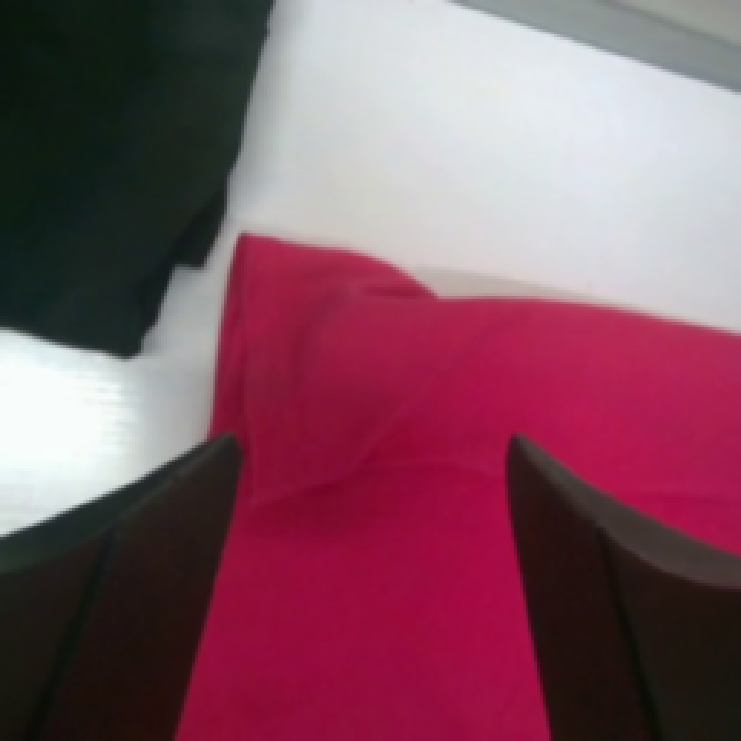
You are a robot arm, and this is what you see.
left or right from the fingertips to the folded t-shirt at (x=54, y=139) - Left
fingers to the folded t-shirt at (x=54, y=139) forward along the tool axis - 0.126 m
